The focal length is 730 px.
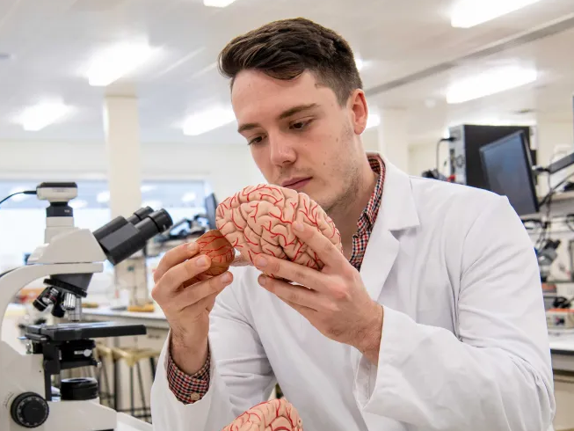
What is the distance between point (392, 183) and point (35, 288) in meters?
8.65

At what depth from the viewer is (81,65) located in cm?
697

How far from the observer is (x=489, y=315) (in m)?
1.13

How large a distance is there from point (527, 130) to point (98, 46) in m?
3.90

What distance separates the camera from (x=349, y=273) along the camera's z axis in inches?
37.6

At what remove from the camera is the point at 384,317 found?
3.31 ft

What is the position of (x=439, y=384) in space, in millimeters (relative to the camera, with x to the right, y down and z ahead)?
(210, 232, 1002)

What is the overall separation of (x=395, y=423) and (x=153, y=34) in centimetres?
546

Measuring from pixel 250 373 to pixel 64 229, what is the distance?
25.8 inches

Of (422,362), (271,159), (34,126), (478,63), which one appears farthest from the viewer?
(34,126)

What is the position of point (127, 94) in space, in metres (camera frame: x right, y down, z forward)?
(-1.83, -1.38, 8.35)

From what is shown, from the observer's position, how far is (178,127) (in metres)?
10.4

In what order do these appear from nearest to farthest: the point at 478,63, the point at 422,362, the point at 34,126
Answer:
the point at 422,362, the point at 478,63, the point at 34,126

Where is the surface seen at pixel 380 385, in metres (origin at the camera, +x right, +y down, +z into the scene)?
(0.13, 0.23, 1.00)

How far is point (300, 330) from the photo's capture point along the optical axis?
4.48 ft

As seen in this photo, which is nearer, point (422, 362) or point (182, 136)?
point (422, 362)

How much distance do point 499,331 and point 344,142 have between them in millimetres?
434

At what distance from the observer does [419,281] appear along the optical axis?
4.25 feet

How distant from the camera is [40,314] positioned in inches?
208

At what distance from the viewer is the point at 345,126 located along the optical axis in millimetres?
1350

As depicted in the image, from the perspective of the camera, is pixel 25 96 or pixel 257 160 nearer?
pixel 257 160

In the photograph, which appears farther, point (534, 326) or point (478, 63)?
point (478, 63)

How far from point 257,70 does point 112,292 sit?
23.7ft
